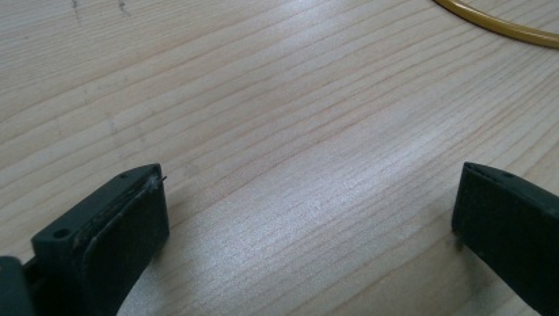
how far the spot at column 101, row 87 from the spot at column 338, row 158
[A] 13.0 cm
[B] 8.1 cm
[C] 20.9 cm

A

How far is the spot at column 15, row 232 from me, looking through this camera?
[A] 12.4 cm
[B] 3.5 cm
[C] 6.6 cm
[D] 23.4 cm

A

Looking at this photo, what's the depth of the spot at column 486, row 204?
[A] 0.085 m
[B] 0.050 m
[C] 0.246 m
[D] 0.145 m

A

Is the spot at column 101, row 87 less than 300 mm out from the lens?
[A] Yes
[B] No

A

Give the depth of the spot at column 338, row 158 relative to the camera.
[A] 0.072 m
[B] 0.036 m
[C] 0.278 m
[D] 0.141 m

D

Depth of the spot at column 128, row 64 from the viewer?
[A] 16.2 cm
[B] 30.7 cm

A

